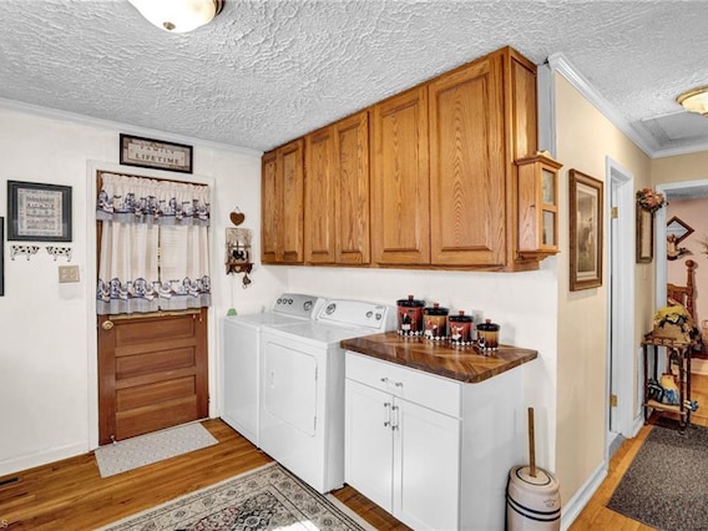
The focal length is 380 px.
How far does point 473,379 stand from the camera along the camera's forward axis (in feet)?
5.15

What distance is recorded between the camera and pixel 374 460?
202 cm

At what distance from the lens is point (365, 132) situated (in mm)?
2500

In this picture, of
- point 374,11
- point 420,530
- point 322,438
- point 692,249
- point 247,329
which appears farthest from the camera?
point 692,249

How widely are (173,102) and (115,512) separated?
2420mm

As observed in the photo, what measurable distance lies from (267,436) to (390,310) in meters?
1.24

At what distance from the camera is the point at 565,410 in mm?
1990

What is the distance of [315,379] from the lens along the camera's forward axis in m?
2.24

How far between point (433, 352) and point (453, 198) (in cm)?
81

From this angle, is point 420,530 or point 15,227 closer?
point 420,530

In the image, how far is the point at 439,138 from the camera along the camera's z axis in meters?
2.07

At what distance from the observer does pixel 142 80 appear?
211cm

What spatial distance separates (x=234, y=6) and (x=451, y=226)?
138 cm

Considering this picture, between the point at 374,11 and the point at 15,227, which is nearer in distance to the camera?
the point at 374,11

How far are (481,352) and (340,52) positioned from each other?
1.65 m

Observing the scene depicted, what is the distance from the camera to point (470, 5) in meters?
1.48

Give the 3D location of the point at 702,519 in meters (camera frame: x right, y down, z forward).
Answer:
(1.88, 1.37, 2.05)

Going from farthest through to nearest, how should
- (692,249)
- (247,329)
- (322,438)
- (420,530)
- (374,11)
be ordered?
(692,249)
(247,329)
(322,438)
(420,530)
(374,11)

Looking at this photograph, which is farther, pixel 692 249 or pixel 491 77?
pixel 692 249

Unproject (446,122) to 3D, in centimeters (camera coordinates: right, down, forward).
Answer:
(50, -76, 203)

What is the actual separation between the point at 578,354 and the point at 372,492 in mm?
1371

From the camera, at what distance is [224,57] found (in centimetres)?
186

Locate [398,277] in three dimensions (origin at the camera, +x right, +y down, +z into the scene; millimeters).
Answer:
(319, 85, 2738)
